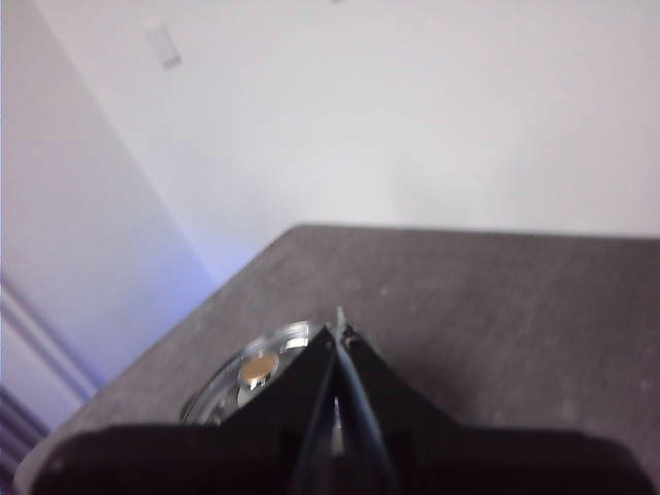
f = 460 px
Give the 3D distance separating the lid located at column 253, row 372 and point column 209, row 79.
Looks like 32.7 in.
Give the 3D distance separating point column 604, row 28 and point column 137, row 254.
Looks like 56.9 in.
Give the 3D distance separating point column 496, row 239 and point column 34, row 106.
Looks like 51.2 in.
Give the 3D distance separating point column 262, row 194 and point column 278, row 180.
Looks like 3.8 in.
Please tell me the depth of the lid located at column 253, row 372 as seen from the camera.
It's about 19.0 in away.
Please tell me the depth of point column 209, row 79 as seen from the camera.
That's 43.0 in.
